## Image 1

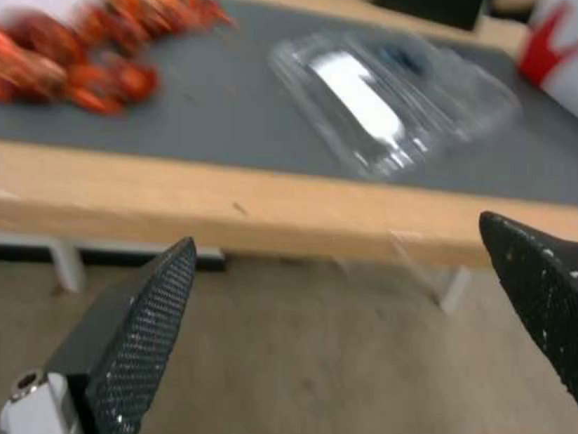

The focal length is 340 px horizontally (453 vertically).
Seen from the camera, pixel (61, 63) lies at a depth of 11 in.
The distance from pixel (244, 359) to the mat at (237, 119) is 31 in.
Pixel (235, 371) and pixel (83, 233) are 32 in apart.
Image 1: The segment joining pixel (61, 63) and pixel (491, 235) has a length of 13 in.
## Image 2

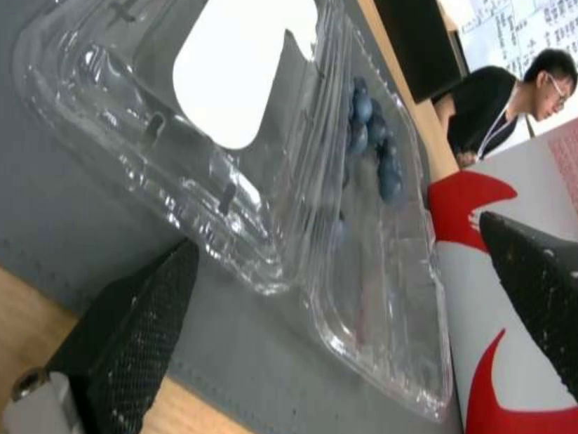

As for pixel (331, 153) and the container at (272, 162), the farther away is pixel (331, 153).
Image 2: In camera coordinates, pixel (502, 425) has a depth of 11 in.
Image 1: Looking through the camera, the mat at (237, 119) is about 12 in away.
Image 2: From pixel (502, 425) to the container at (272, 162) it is 11 in.
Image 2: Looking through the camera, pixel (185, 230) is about 5 in away.
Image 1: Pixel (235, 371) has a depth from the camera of 38 in.
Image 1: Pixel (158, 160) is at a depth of 10 in.
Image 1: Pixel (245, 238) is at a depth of 10 in.
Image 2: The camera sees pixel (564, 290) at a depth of 3 in.
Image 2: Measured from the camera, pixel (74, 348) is 3 in away.
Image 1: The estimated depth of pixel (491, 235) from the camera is 4 in.
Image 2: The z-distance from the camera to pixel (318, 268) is 7 in.
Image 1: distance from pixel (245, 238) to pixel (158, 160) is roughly 3 in
